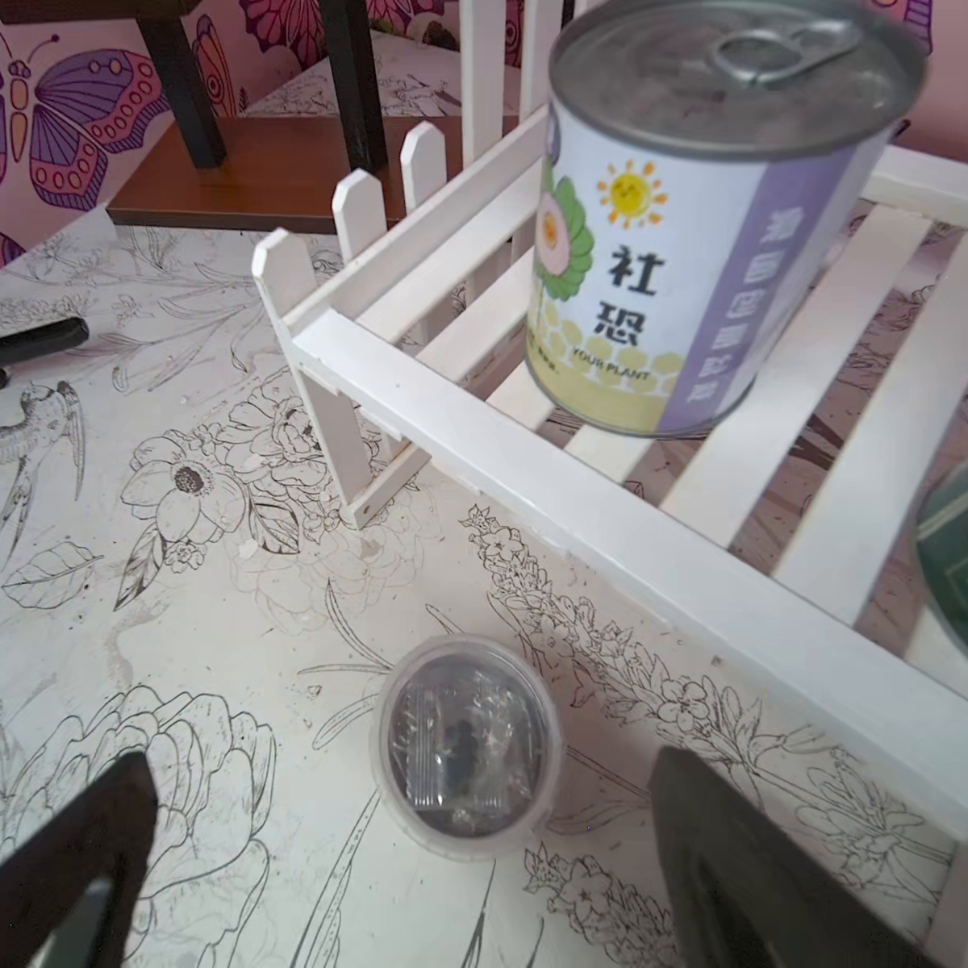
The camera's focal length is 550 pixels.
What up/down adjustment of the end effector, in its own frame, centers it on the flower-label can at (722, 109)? Up: 10.1 centimeters
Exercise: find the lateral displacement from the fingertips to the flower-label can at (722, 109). Right: 6.4 centimeters
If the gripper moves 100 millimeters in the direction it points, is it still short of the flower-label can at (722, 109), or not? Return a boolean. False
